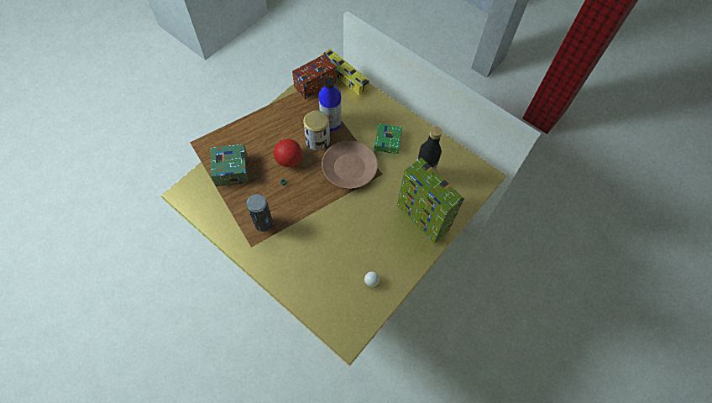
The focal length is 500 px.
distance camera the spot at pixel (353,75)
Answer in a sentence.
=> Looking through the camera, the spot at pixel (353,75) is about 161 cm away.
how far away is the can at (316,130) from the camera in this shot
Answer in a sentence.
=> The z-distance from the camera to the can at (316,130) is 142 cm.
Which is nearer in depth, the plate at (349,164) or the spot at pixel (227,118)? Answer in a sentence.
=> Between the spot at pixel (227,118) and the plate at (349,164), the nearer to the camera turns out to be the plate at (349,164).
